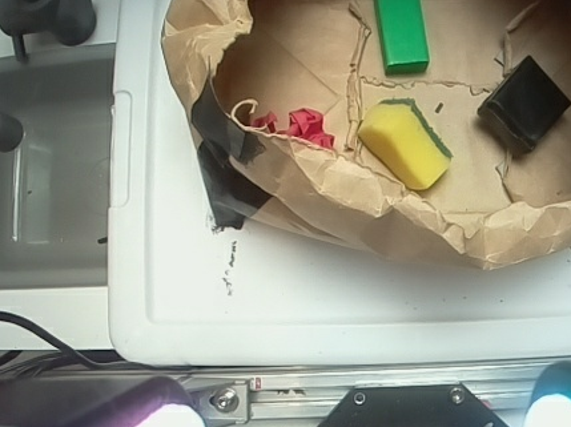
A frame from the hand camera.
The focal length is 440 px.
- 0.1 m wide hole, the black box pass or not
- yes
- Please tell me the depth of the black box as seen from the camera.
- about 0.270 m
